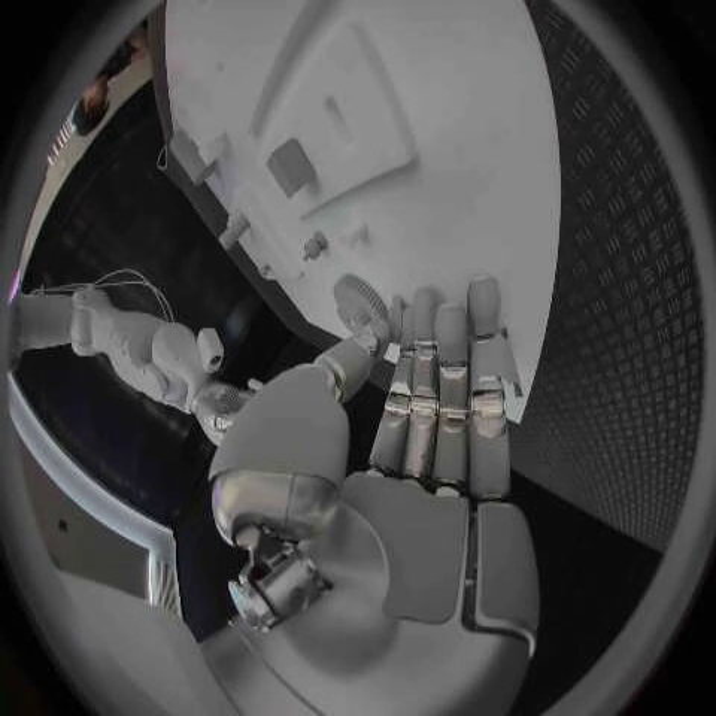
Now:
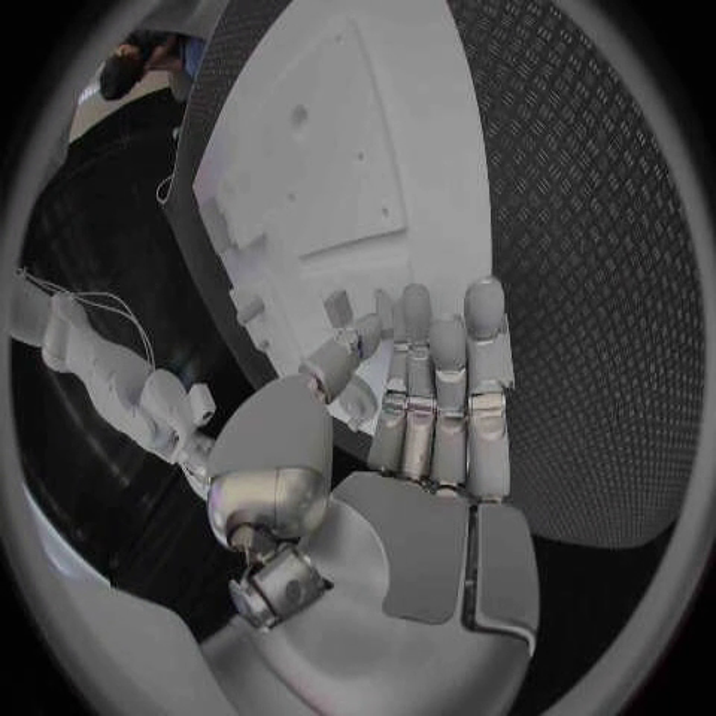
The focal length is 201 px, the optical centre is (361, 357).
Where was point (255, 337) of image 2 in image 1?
[255, 258]
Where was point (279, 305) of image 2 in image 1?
[260, 210]
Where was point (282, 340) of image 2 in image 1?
[275, 254]
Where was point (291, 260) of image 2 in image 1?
[250, 145]
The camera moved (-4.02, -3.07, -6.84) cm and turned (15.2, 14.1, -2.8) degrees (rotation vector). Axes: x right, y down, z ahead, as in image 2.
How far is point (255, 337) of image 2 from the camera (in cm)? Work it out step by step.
Match in image 1: (255, 258)
Lens distortion: too large to triangulate
Depth ≈ 32.8 cm
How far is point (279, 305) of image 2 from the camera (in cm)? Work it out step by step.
Match in image 1: (260, 210)
Lens distortion: too large to triangulate
Depth ≈ 23.9 cm
